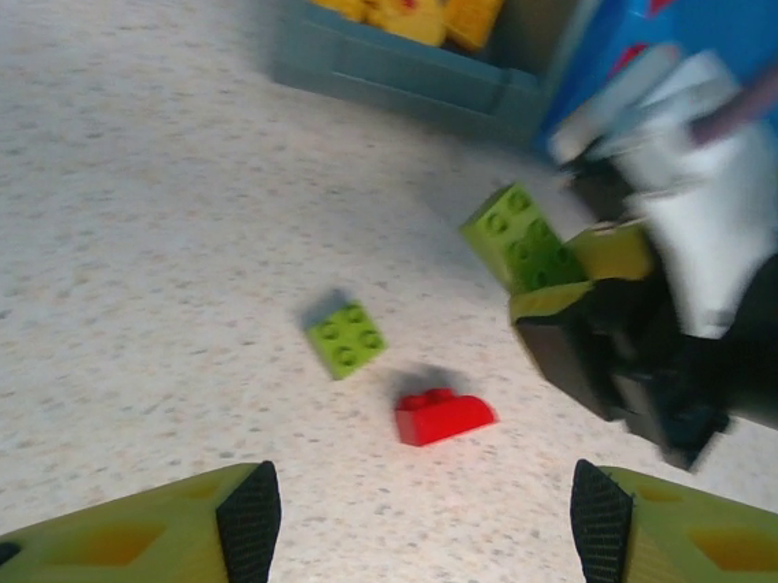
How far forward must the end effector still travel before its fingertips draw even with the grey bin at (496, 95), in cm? 24.9 centimeters.
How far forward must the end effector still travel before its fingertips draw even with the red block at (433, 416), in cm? 15.0 centimeters.
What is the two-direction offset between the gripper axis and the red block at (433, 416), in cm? Right by 0.3 centimeters; down by 10.8 centimeters.
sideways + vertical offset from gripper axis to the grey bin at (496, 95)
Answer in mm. Right by 37 millimeters; up by 38 millimeters.
